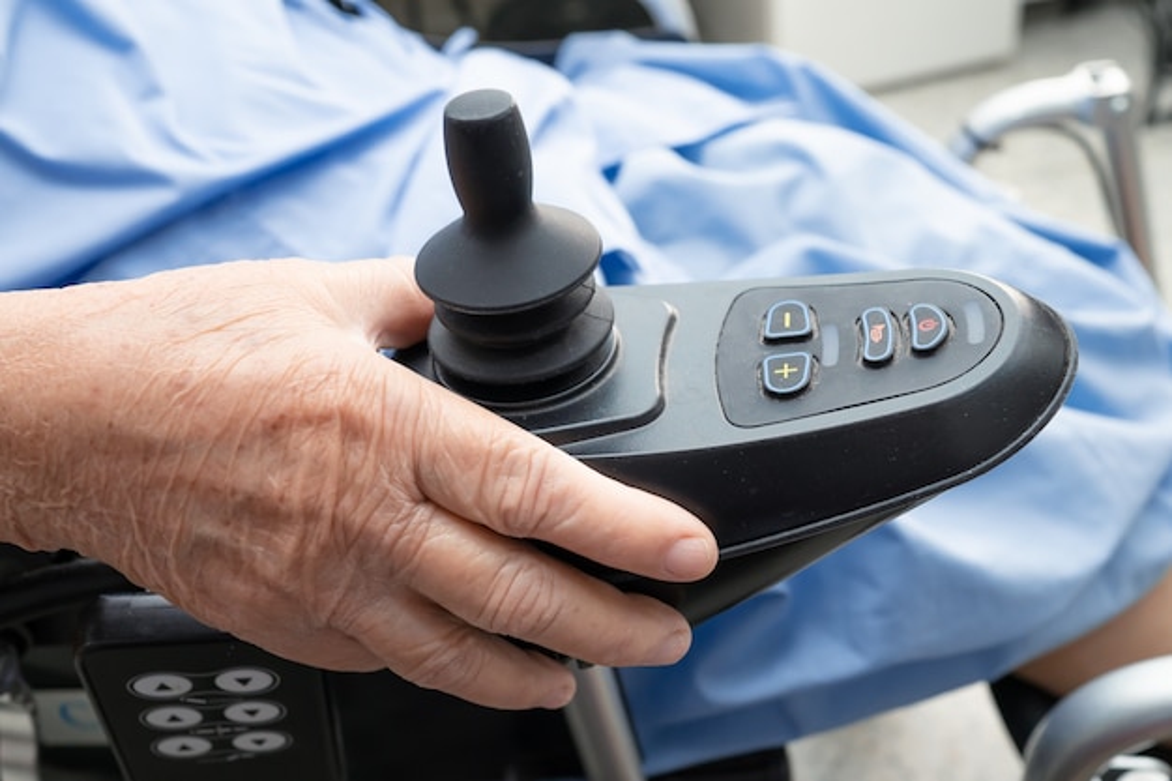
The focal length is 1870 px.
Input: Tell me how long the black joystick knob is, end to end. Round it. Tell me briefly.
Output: Physically, the black joystick knob is about 7 cm in length.
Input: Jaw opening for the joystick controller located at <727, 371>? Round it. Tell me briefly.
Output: Width-wise, the joystick controller located at <727, 371> comes in at 7 cm.
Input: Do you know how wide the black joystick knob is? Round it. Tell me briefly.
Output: The width across the black joystick knob works out to 4 cm.
